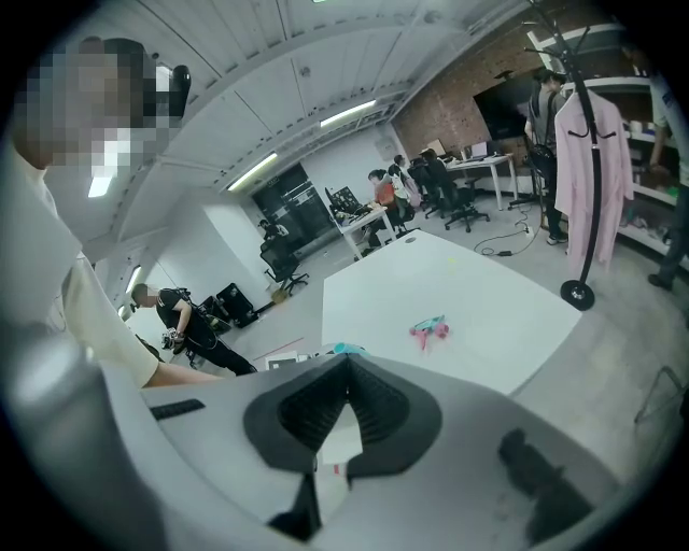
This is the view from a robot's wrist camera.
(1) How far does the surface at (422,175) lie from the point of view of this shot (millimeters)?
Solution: 2271 mm
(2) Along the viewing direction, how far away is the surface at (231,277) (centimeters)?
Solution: 286.3 cm
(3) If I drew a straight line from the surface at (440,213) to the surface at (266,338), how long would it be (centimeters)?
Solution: 373.0 cm
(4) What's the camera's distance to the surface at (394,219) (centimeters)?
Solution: 227.6 cm
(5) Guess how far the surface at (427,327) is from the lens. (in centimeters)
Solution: 37.1 cm
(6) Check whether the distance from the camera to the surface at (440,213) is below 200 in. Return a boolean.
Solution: true
